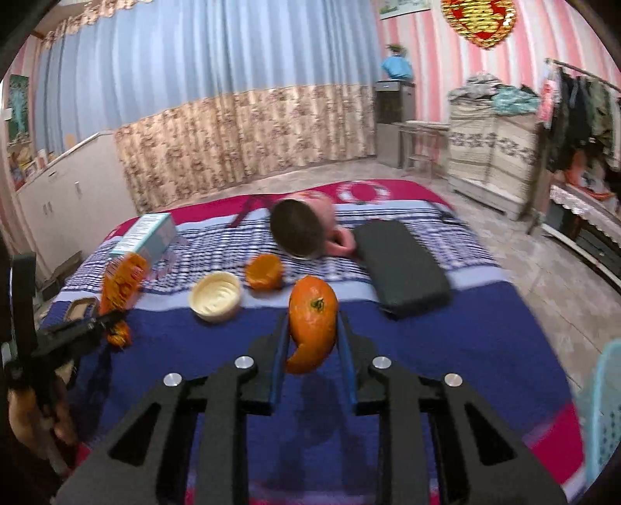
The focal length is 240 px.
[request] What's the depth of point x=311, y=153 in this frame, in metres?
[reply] Roughly 2.499 m.
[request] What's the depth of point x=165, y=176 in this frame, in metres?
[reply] Roughly 1.875 m.
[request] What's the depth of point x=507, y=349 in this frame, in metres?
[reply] Roughly 0.150 m.
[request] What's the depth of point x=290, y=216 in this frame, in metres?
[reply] Roughly 0.283 m.
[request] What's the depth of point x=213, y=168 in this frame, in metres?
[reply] Roughly 2.081 m.
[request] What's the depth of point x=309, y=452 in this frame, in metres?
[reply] Roughly 0.118 m.
